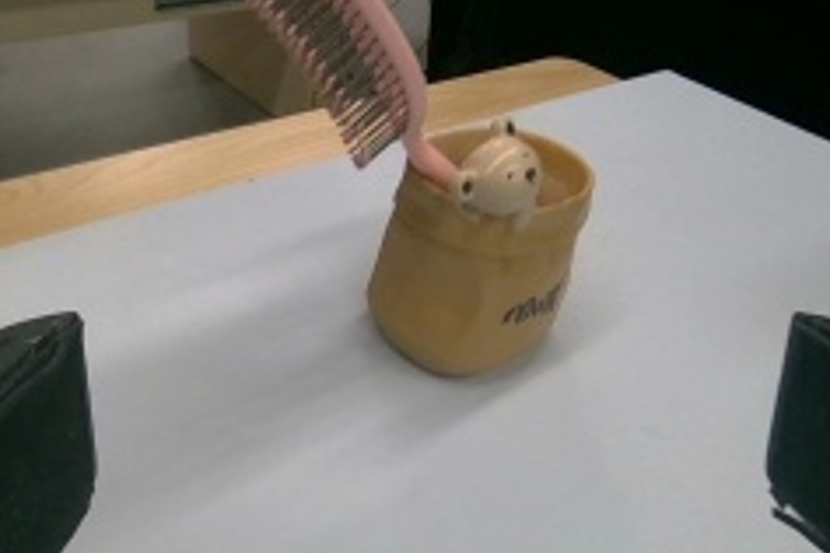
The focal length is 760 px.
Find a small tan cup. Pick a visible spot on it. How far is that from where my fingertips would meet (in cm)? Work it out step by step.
Where the fingertips would meet: at (412, 351), depth ~ 11.4 cm
Small tan cup: at (467, 285), depth ~ 28.4 cm
Forward = object depth - fingertip depth = 28.4 - 11.4 = 17.0 cm
Right of the fingertips ~ 3.5 cm
Down from the fingertips ~ -1.3 cm
Straight-line distance = sqrt(forward**2 + right**2 + down**2) = sqrt(17.0**2 + 3.5**2 + (-1.3)**2) = 17.4 cm
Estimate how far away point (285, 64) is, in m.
1.757
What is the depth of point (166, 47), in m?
2.154
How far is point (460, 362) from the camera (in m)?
0.302
